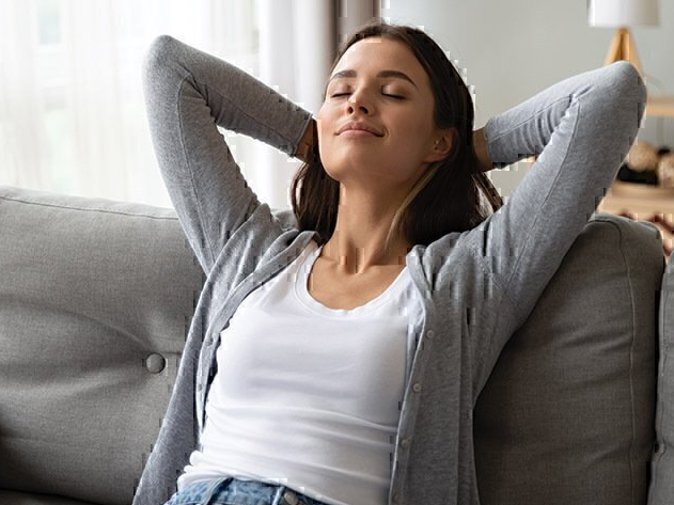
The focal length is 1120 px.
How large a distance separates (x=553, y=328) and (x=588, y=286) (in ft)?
0.24

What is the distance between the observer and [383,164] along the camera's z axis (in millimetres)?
1650

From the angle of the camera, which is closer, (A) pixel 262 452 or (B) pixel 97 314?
(A) pixel 262 452

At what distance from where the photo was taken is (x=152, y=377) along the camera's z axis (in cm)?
185

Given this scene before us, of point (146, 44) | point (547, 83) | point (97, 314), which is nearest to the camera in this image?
point (97, 314)

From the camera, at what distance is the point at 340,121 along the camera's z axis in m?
1.65

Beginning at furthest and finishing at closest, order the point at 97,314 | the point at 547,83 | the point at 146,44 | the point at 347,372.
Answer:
1. the point at 547,83
2. the point at 146,44
3. the point at 97,314
4. the point at 347,372

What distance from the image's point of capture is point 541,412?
1538 mm

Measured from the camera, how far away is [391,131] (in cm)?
165

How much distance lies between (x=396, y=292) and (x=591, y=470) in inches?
14.0

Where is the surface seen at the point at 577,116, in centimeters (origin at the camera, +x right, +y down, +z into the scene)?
(33, -19, 153)

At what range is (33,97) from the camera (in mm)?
2821

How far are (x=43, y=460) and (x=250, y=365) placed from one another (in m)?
0.52

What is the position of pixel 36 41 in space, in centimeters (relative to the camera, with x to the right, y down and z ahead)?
(-76, -53, 282)

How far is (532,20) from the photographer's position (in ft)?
13.0

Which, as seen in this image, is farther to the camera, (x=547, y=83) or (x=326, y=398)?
(x=547, y=83)

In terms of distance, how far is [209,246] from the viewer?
1.73 m

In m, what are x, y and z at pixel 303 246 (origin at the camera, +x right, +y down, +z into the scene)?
(-0.05, -0.01, 1.71)

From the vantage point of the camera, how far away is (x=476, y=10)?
13.2 ft

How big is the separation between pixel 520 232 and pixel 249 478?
0.50m

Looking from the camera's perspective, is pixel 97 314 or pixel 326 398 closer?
pixel 326 398

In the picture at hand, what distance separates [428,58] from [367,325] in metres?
0.44

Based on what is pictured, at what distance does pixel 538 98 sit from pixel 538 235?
0.81 ft
